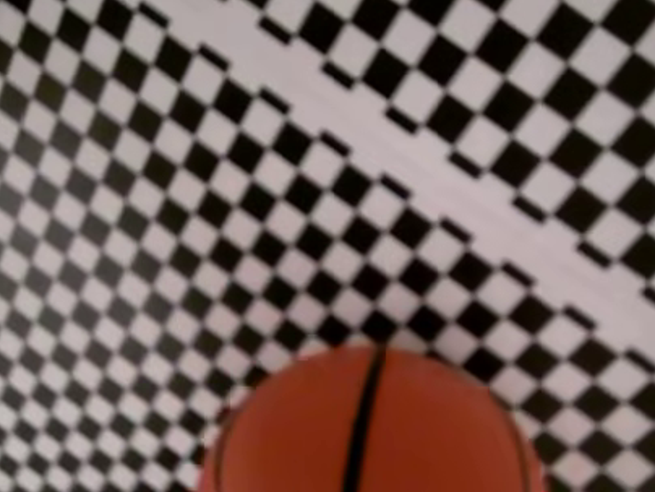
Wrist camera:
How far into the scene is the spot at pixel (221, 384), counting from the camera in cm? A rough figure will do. 12 cm.
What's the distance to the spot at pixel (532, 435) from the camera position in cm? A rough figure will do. 11 cm.
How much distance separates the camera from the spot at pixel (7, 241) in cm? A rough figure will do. 12 cm.
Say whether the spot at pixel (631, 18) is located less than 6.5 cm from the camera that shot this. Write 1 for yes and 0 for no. 0
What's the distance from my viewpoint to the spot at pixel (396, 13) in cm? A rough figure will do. 9 cm.
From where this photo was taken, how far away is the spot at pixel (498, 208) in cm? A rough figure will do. 10 cm.
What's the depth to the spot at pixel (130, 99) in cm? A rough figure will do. 11 cm.
